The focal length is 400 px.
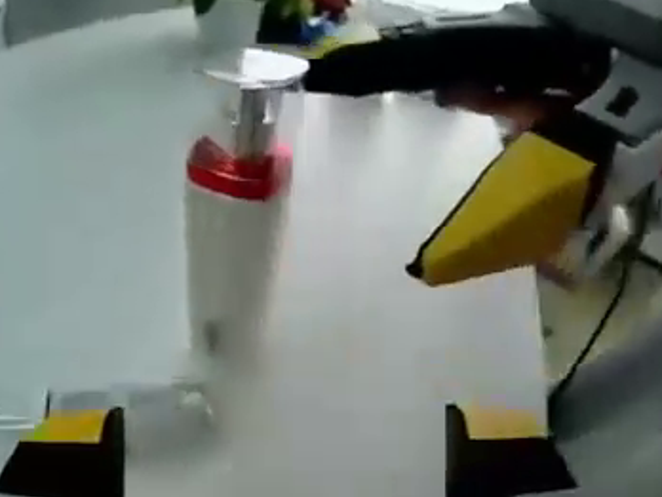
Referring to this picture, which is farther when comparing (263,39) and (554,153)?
(263,39)

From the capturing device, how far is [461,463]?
77mm

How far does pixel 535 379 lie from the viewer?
0.878 ft

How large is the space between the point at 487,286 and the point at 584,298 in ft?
5.726

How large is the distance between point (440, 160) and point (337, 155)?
0.153 metres

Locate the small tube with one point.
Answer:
(128, 410)

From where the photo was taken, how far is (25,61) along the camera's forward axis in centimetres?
61.8

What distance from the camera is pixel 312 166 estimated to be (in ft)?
1.435

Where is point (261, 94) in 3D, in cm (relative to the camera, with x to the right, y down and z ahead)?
(-2.4, -5.6, 13.7)

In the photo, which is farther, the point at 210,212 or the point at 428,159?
the point at 428,159

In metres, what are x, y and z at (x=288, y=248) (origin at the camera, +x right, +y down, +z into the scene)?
(-0.034, 0.000, 0.323)

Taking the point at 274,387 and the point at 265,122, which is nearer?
the point at 265,122

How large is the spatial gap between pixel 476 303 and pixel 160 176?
31.5 cm

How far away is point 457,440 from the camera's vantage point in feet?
0.286

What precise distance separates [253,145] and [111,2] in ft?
9.342

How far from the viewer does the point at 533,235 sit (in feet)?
0.318

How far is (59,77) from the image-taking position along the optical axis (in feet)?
1.814

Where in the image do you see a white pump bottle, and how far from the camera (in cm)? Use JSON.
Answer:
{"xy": [236, 237], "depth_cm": 16.1}

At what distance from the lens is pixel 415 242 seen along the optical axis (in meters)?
0.367
